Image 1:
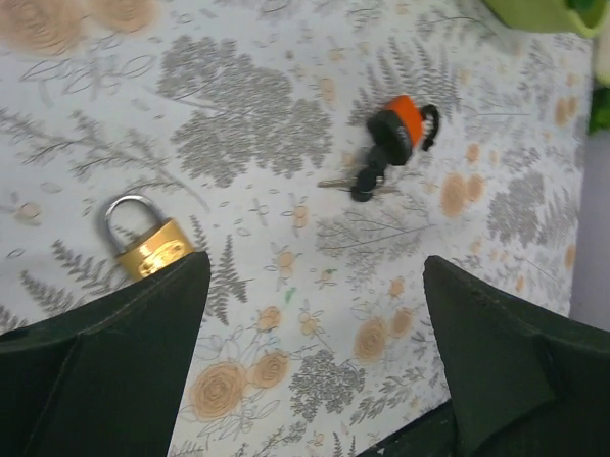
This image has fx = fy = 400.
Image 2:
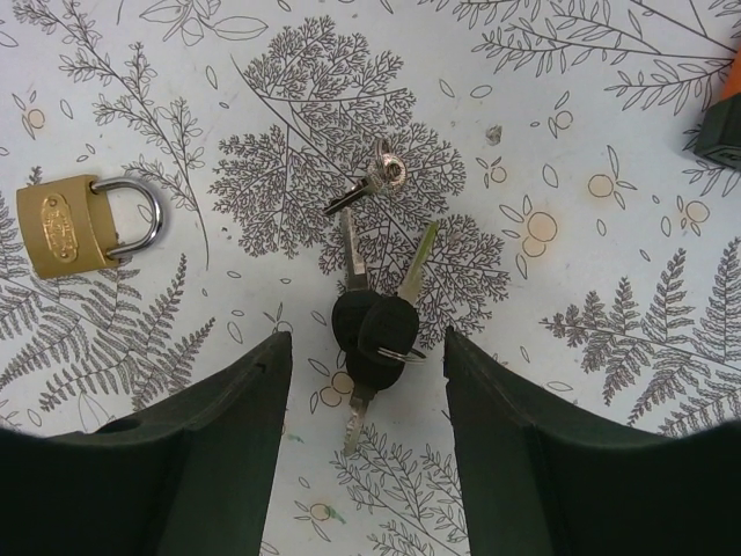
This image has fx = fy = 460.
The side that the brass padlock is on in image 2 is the left.
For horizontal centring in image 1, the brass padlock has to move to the right.
